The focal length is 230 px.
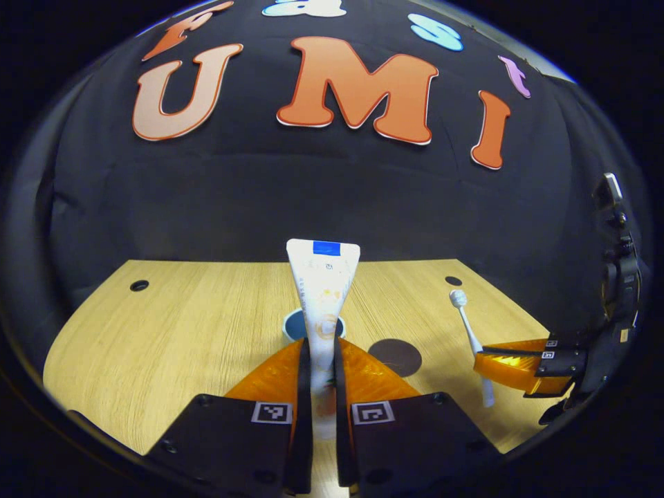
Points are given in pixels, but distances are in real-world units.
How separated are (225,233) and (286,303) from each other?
27.5 centimetres

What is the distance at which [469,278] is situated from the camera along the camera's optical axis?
0.643 m

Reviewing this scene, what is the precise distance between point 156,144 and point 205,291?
46.0 centimetres

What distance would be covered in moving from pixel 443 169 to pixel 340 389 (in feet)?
2.112

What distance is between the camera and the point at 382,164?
20.06 inches

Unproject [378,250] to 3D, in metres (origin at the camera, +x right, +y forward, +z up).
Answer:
(0.142, 0.655, -0.006)

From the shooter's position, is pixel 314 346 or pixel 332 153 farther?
pixel 332 153

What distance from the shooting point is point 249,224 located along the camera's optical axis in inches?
21.40

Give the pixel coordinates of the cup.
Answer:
(293, 324)

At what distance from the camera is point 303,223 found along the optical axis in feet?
1.860

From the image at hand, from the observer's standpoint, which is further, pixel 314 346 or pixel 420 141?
pixel 420 141

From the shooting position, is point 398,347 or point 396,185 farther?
point 396,185

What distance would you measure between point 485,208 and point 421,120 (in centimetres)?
41.3

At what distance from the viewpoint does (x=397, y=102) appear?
1.363 ft

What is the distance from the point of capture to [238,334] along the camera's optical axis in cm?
34.9

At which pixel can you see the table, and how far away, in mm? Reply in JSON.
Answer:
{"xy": [190, 325], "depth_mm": 342}

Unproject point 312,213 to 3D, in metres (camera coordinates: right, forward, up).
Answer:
(-0.050, 0.556, 0.104)

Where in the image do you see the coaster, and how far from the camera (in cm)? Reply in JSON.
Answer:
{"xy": [394, 356], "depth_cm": 33.8}

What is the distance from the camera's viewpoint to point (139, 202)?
439mm

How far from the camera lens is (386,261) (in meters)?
0.686

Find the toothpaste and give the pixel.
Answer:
[322,291]
